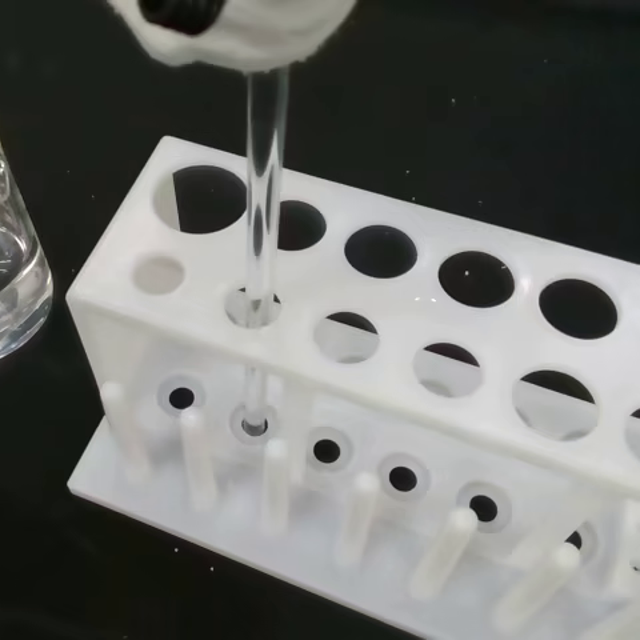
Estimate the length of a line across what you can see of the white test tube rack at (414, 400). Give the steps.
Real span ≈ 13.2 cm
Edges: (318, 594), (424, 207)
Span in pixels = √((424 - 318)² + (594 - 207)²) = 401 px
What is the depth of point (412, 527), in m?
0.282
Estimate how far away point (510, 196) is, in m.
0.364
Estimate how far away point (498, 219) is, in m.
0.358
